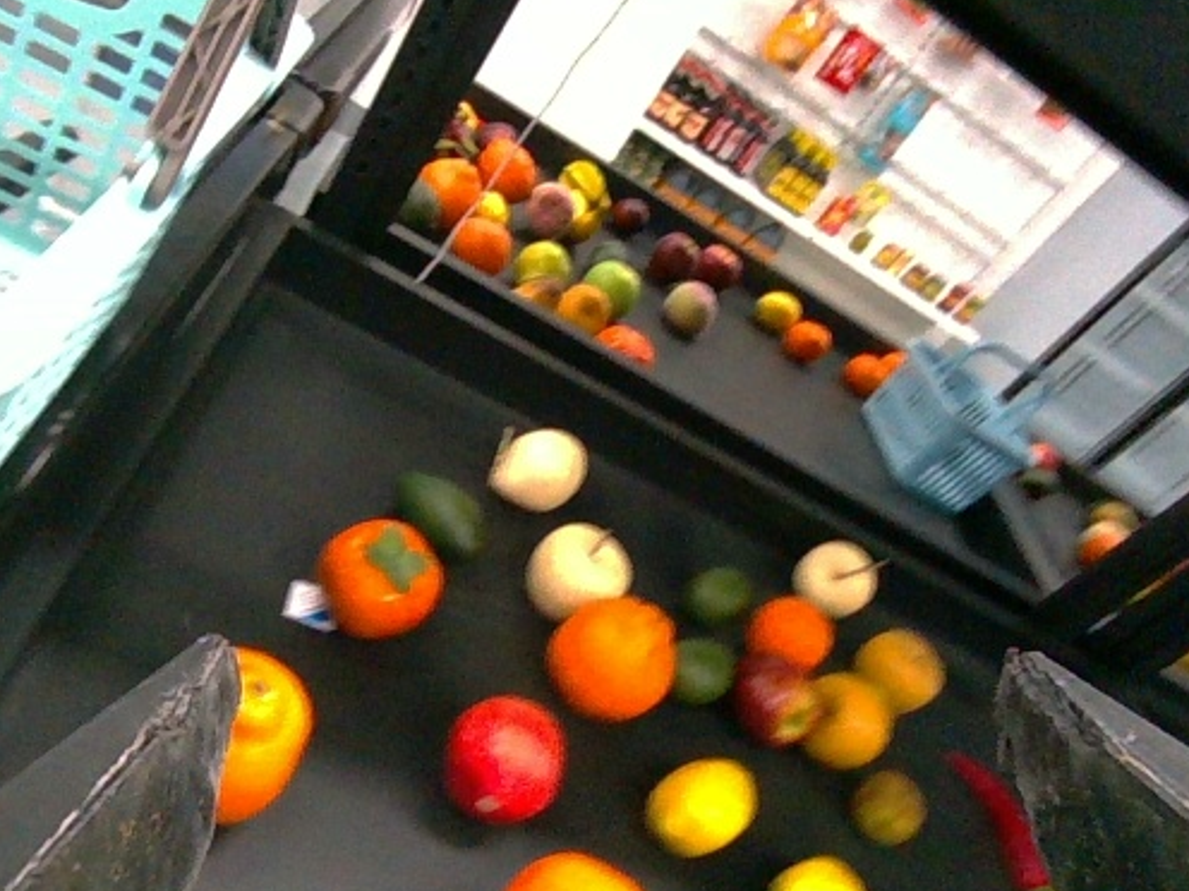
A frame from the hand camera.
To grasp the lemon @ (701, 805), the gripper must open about 0.085 metres.
